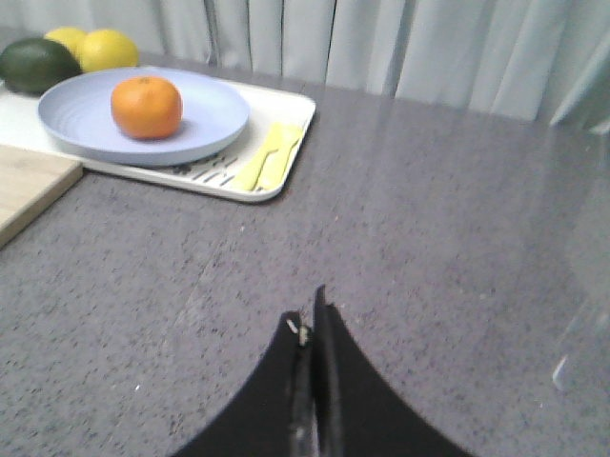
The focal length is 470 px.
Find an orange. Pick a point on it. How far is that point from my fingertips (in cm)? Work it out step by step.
Where the fingertips would meet: at (314, 346), depth ~ 11.7 cm
Orange: at (145, 102), depth ~ 49.6 cm
Ahead = object depth - fingertip depth = 49.6 - 11.7 = 37.9 cm
Right of the fingertips ~ -16.7 cm
Down from the fingertips ~ -15.3 cm
Distance = sqrt(ahead**2 + right**2 + down**2) = sqrt(37.9**2 + (-16.7)**2 + (-15.3)**2) = 44.2 cm
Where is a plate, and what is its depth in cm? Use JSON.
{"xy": [74, 114], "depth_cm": 55.9}
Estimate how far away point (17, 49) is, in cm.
56.3
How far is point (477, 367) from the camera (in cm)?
32.3
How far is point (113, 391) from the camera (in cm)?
28.2
